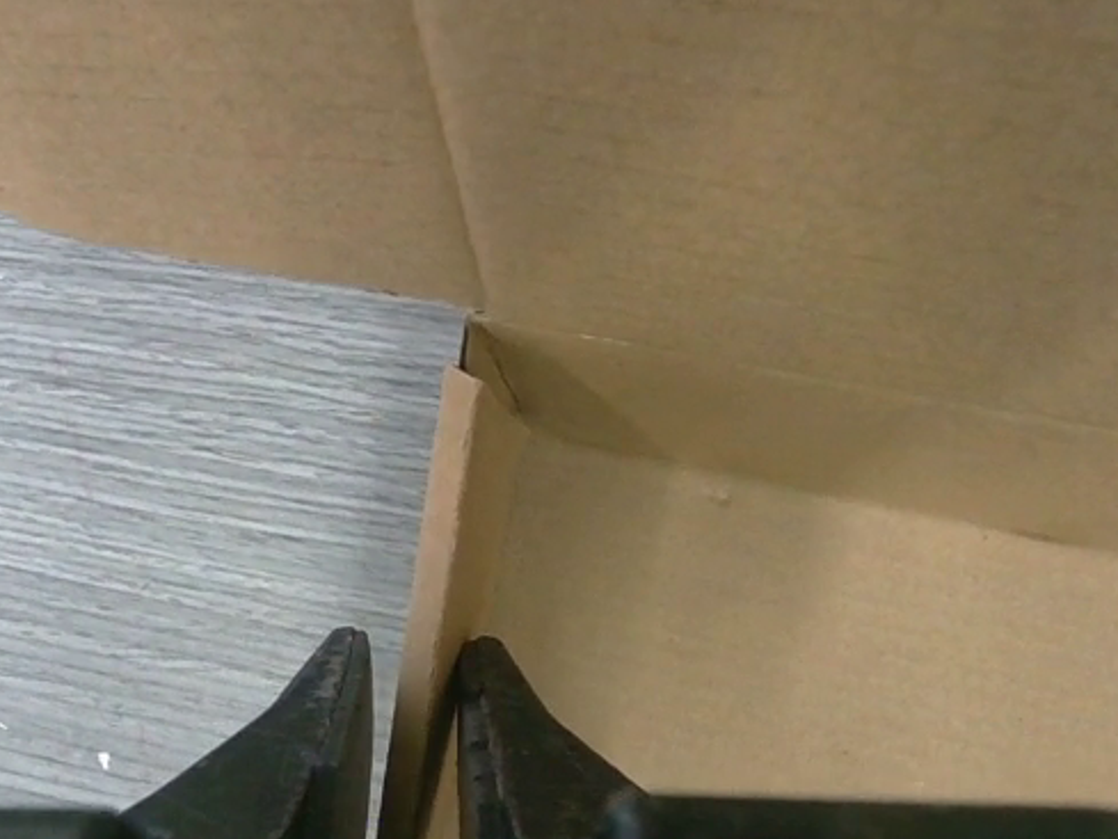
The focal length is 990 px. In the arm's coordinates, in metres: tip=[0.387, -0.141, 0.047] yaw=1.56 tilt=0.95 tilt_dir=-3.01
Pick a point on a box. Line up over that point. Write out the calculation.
Box: pixel (908, 522)
Going straight down, the gripper lands at: (440, 654)
Gap right in the picture ≈ 0.079 m
Gap up in the picture ≈ 0.022 m
Picture right, in the arm's axes = (cos(yaw), sin(yaw)) = (cos(1.56), sin(1.56)) = (0.011, 1.000)
Picture up, in the arm's axes = (-sin(yaw), cos(yaw)) = (-1.000, 0.011)
Move = gap right * picture right + gap up * picture up = 0.079 * (0.011, 1.000) + 0.022 * (-1.000, 0.011) = (-0.021, 0.079) m
Target = tip + move = (0.387, -0.141) + (-0.021, 0.079) = (0.366, -0.062) m
Length of the move = sqrt((-0.021)^2 + 0.079^2) = 0.082 m
Lined up already (within 0.02 m)? 0.082 >= 0.02, so no
